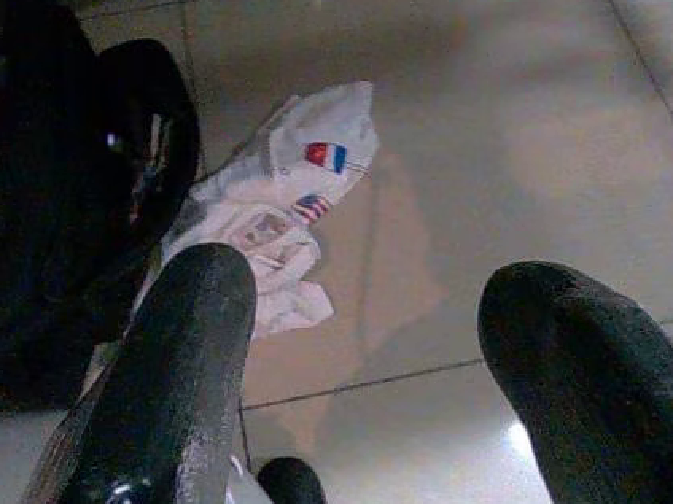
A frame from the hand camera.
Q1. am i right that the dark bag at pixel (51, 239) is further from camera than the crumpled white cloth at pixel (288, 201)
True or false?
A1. False.

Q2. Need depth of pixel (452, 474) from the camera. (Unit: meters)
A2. 0.629 meters.

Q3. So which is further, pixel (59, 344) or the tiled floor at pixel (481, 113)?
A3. The tiled floor at pixel (481, 113).

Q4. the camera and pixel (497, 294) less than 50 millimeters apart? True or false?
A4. False.

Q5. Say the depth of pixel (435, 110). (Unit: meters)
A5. 0.806 meters.

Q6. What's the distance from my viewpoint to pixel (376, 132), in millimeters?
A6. 791 millimeters.

